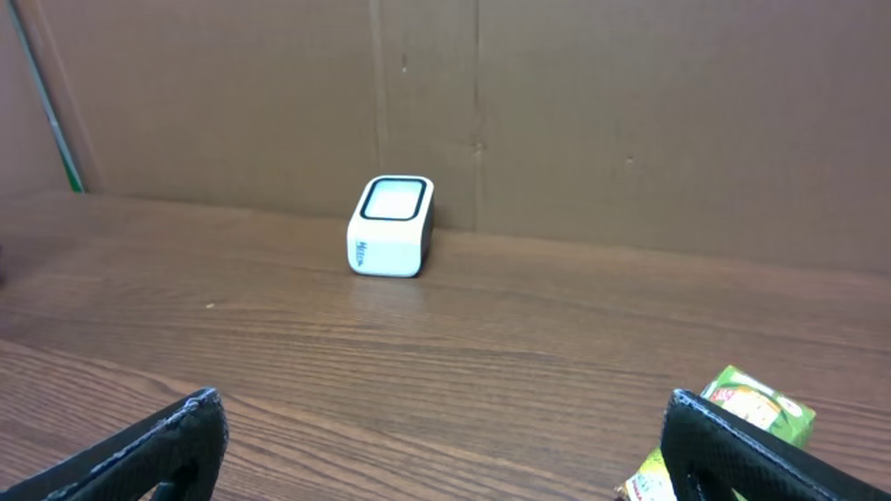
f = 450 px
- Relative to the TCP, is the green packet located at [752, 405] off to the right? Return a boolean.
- True
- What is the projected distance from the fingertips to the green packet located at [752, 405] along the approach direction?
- 14.1cm.
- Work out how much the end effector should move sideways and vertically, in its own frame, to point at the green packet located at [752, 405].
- 19.2cm right, 13.2cm down.
